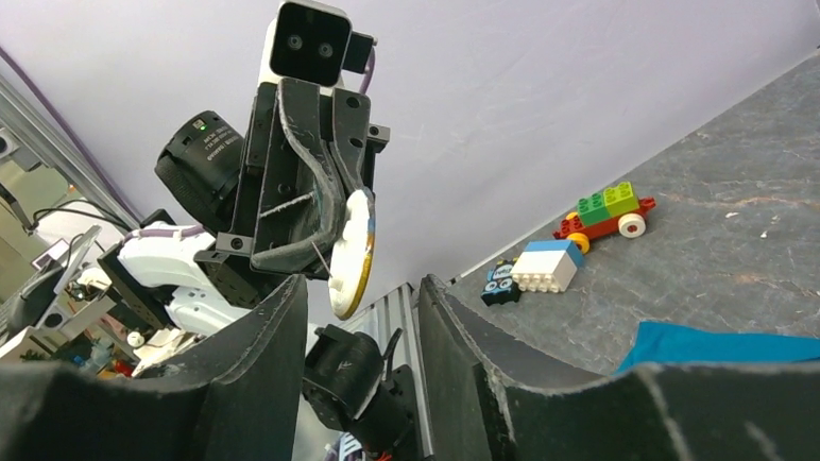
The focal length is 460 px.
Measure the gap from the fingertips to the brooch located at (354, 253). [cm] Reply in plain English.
Distance is 1.2 cm.

